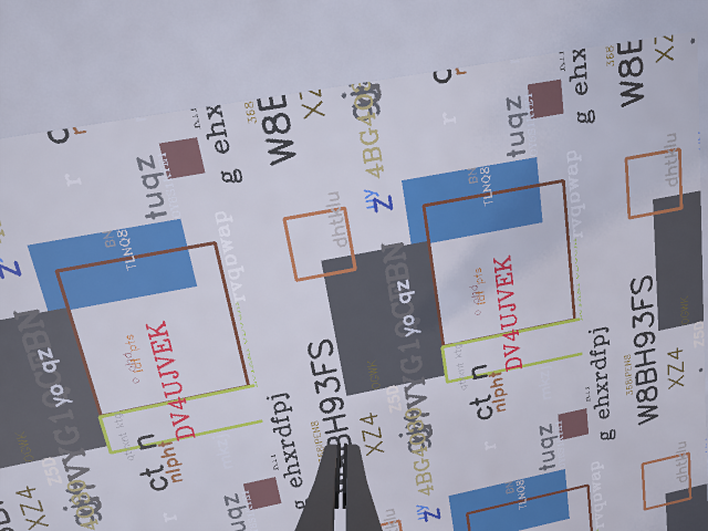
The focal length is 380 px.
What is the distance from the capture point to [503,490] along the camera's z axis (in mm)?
149

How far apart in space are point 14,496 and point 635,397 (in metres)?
0.227

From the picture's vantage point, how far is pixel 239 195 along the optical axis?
12.3 cm

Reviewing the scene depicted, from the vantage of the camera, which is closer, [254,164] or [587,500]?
[254,164]

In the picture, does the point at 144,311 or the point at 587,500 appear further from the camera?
the point at 587,500

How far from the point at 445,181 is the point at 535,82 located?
0.044m

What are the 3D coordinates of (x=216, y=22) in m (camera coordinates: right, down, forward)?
(-0.041, -0.073, 0.115)

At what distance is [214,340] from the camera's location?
0.425ft

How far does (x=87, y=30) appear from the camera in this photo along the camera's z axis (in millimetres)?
113

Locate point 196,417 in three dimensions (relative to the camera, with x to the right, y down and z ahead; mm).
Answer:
(-55, 53, 133)

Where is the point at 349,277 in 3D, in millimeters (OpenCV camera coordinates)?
(-2, 4, 131)

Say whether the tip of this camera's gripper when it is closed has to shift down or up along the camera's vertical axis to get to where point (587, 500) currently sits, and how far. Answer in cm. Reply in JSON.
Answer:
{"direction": "down", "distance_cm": 4.3}

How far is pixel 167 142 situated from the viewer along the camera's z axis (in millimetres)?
119

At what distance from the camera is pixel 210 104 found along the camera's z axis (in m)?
0.119

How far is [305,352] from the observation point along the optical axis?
0.133 meters

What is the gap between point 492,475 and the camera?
0.147 metres

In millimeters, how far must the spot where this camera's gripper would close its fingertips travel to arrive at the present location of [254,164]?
89

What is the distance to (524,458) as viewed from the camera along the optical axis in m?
0.148

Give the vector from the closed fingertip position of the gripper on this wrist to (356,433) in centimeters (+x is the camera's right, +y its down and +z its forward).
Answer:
(0.4, 1.0, 3.5)

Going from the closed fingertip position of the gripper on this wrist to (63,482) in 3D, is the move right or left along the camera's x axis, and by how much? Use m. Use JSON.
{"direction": "left", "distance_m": 0.097}

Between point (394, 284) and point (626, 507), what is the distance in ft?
0.442

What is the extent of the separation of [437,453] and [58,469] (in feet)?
0.436

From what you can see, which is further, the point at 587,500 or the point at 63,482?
the point at 587,500

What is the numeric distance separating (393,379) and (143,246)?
0.313 ft

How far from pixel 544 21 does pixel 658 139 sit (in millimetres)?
57
